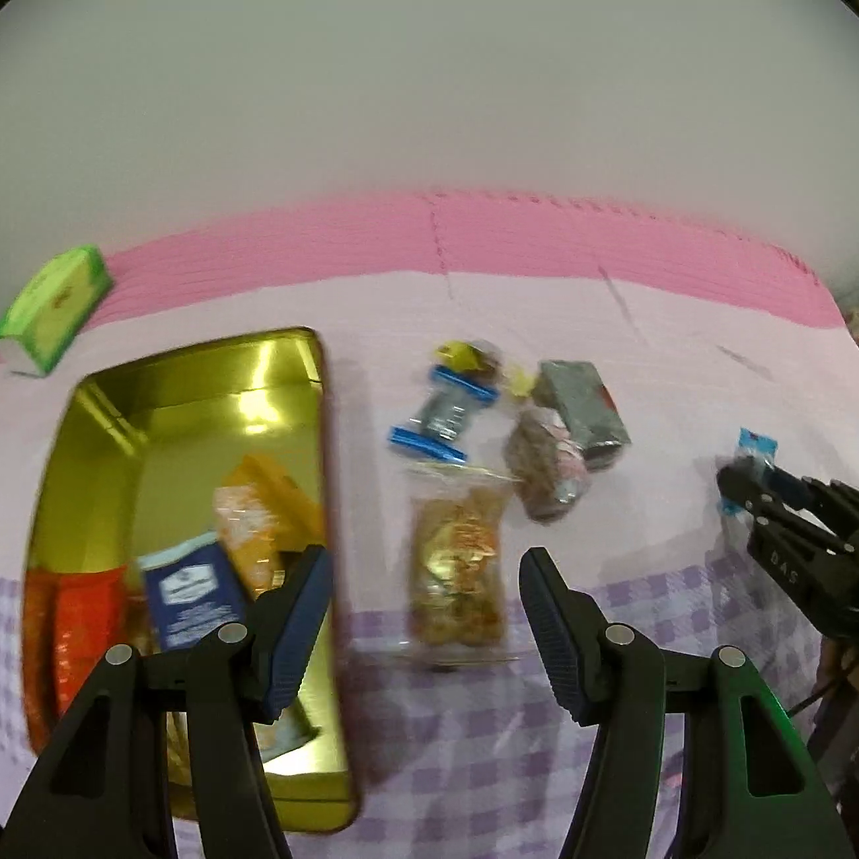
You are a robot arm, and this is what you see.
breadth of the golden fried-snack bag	0.040 m.
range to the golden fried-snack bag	0.170 m.
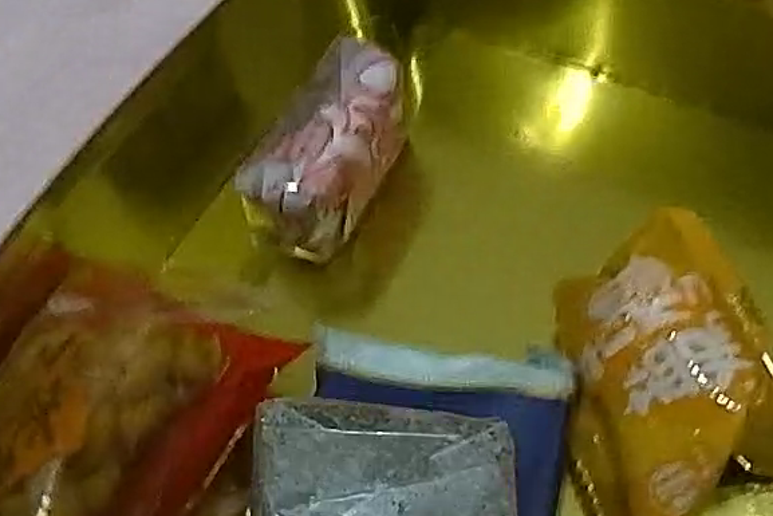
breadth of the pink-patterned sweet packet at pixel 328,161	0.029 m.
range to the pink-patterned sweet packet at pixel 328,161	0.187 m.
